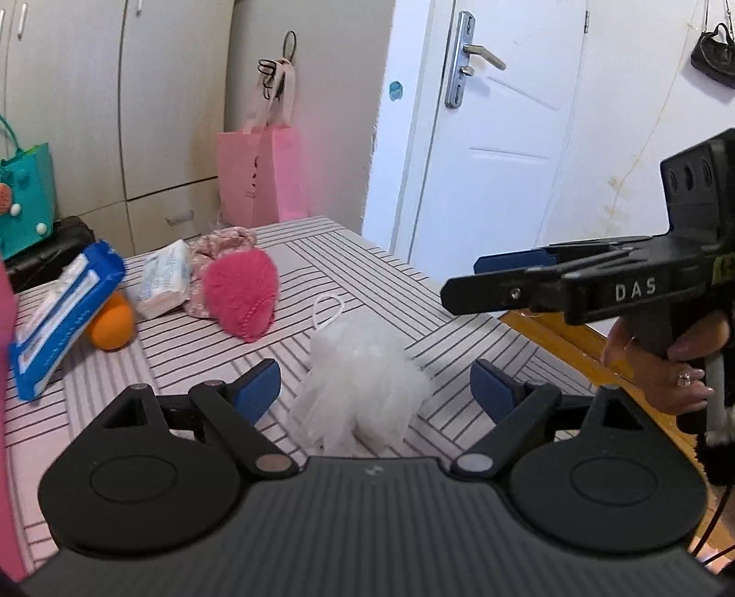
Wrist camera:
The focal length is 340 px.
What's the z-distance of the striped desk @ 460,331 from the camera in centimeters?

28.5

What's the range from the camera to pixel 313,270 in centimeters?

33.7

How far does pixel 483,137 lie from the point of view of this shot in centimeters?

76.0

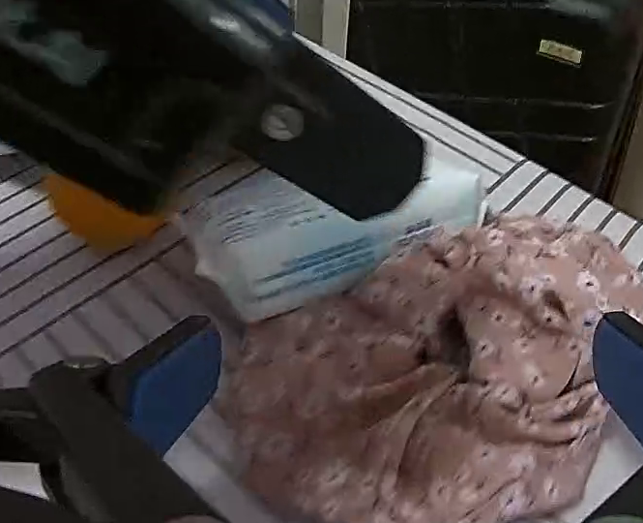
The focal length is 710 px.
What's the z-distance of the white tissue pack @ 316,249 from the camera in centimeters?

19.1

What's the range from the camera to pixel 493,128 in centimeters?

82.0

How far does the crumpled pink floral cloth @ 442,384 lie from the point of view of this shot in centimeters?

16.9

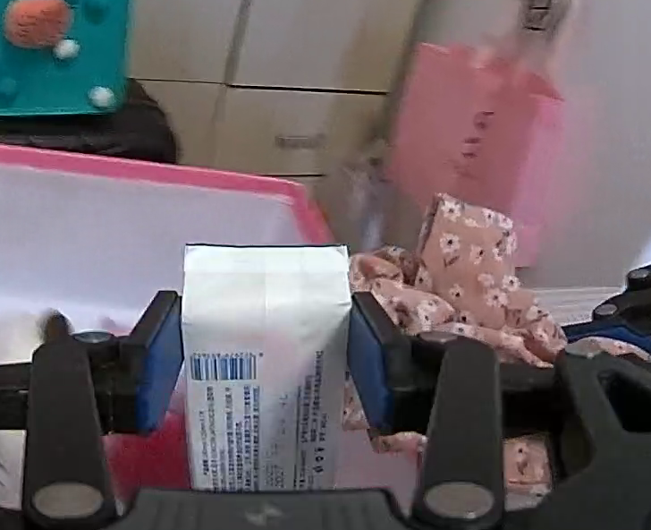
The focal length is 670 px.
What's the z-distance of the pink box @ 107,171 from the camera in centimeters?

35.0

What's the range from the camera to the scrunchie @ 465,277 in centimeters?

19.5

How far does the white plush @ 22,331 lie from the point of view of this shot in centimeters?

28.0

